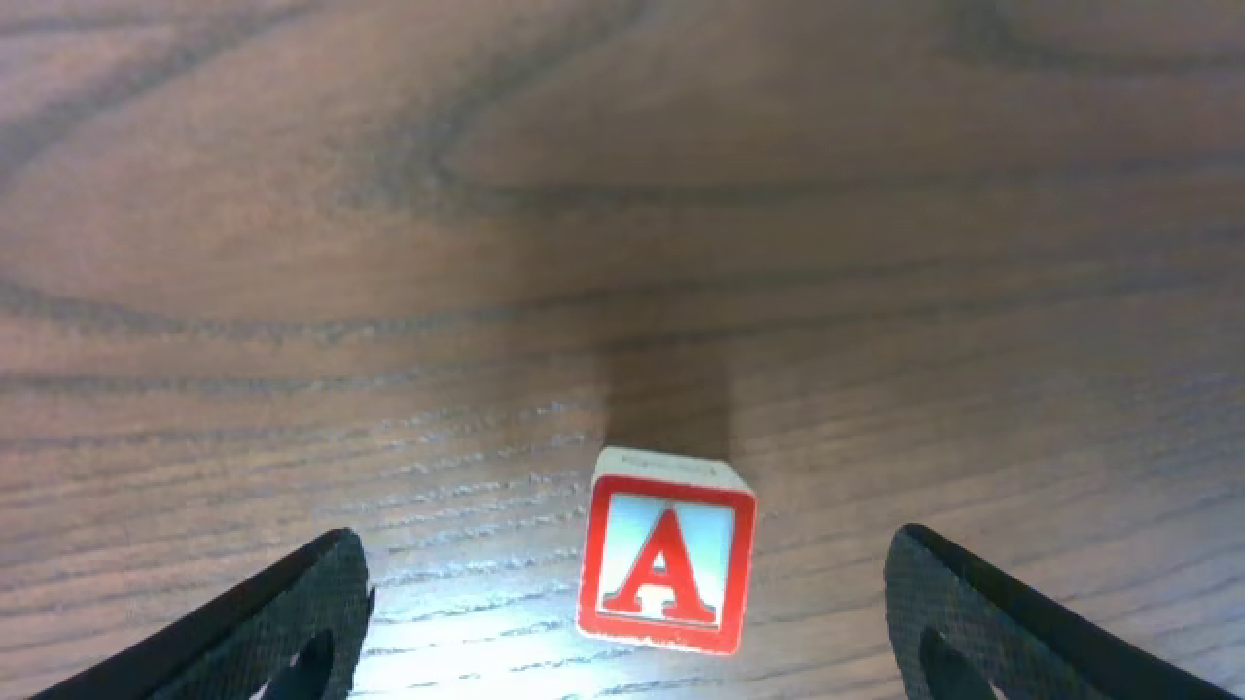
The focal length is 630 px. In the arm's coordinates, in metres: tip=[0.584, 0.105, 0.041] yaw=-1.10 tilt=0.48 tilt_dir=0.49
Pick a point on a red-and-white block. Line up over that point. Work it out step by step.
Red-and-white block: at (672, 518)
Going straight down, the gripper lands at: (616, 555)
Offset right in the picture: about 0.010 m
Offset up in the picture: about 0.006 m
Picture right, in the arm's axes = (cos(yaw), sin(yaw)) = (cos(-1.10), sin(-1.10)) = (0.454, -0.891)
Picture up, in the arm's axes = (-sin(yaw), cos(yaw)) = (0.891, 0.454)
Move = offset right * picture right + offset up * picture up = 0.010 * (0.454, -0.891) + 0.006 * (0.891, 0.454) = (0.010, -0.006) m
Goal = tip + move = (0.584, 0.105) + (0.010, -0.006) = (0.594, 0.099) m
Distance to move = sqrt(0.010^2 + (-0.006)^2) = 0.012 m
Already lined up (within 0.02 m)? 0.012 < 0.02, so yes
